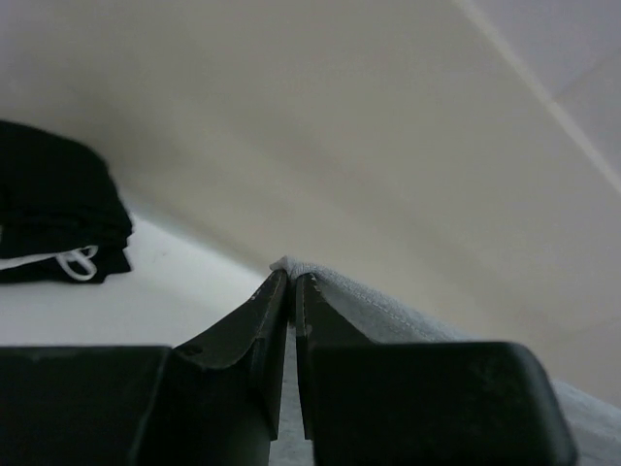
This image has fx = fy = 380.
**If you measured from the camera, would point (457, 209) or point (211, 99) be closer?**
Point (211, 99)

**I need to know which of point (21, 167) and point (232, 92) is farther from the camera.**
Point (232, 92)

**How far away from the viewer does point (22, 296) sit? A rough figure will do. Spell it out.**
Forty-five centimetres

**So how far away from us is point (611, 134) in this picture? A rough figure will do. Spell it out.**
Fifty-two centimetres

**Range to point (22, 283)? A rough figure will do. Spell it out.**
Forty-six centimetres

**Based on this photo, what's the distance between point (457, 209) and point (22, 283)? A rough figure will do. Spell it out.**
Sixty-three centimetres

